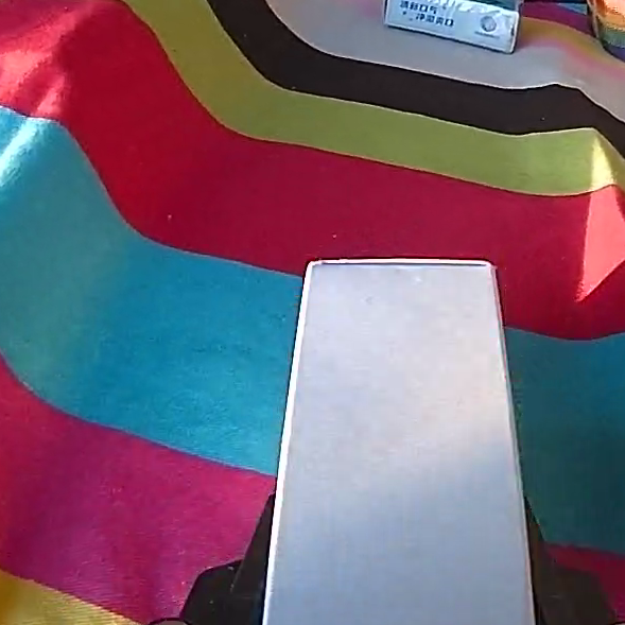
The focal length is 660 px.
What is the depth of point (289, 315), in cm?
17.4
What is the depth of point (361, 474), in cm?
9.3
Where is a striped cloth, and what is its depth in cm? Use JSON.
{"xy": [0, 357], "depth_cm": 13.3}
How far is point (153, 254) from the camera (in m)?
0.182
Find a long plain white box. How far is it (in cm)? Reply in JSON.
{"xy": [401, 591], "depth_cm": 8.1}
